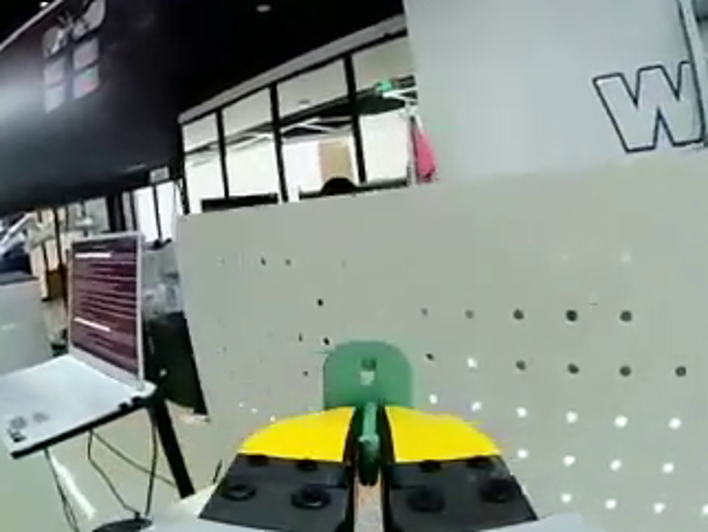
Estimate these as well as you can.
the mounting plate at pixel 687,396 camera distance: 158 mm
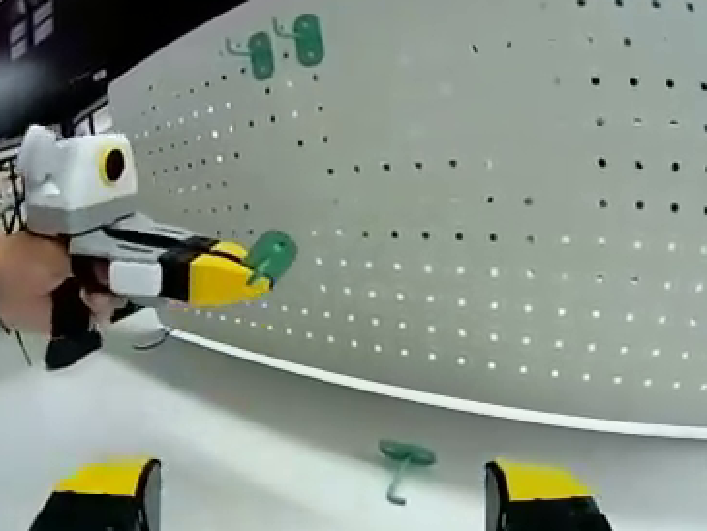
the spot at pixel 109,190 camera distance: 237 mm
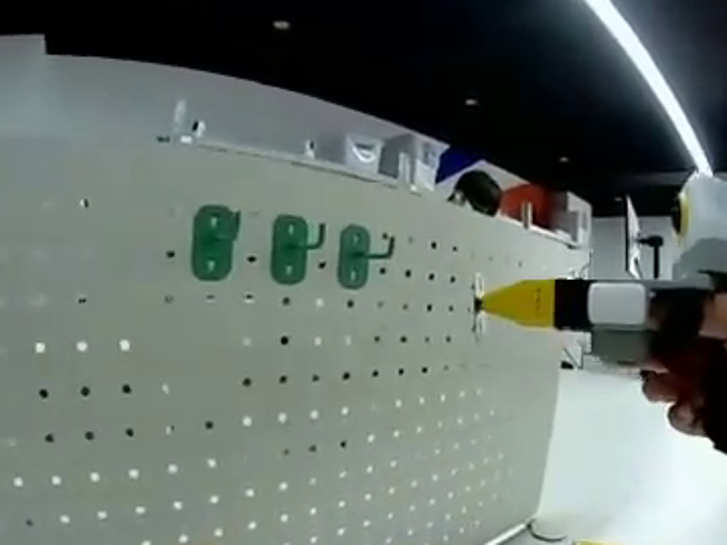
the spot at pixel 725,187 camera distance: 166 mm
